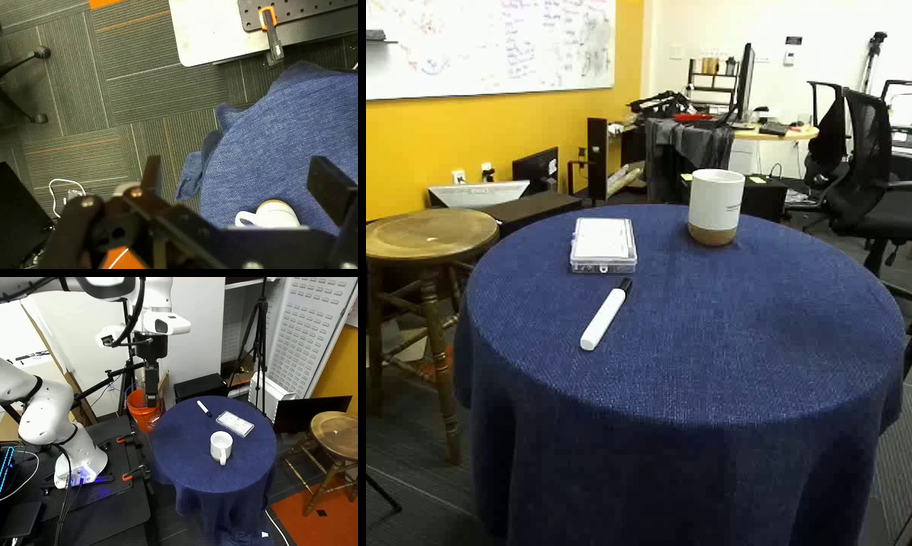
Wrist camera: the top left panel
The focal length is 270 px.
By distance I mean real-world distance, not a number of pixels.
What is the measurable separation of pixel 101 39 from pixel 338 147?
124.0 cm

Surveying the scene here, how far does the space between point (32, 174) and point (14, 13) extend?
0.912m

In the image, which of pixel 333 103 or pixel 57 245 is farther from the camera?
pixel 333 103

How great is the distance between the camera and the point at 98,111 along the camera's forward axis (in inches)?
58.99

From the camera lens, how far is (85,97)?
1499mm

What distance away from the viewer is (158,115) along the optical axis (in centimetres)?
142.9

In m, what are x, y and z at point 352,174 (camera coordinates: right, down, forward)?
(0.359, 0.082, 0.562)

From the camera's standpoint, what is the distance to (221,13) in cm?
59.9

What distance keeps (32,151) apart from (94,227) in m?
1.750

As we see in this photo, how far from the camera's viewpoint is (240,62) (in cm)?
129.9

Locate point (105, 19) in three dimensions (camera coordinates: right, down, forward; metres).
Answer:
(-0.374, -0.583, 1.400)

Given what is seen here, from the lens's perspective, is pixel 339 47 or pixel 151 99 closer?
pixel 339 47

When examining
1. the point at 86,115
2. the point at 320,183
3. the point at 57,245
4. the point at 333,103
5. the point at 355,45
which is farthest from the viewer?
the point at 86,115

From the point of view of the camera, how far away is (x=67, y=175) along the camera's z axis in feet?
5.269

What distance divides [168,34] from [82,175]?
91.9cm

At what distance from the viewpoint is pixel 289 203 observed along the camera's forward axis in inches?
23.54

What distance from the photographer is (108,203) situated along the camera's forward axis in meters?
0.117

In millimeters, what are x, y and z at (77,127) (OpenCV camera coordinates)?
(-566, -41, 1539)

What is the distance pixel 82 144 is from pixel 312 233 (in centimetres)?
157.1

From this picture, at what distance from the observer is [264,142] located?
1.939ft

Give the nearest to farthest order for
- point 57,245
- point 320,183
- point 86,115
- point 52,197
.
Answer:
1. point 57,245
2. point 320,183
3. point 86,115
4. point 52,197

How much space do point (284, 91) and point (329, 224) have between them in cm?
30.3

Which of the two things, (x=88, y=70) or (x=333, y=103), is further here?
(x=88, y=70)
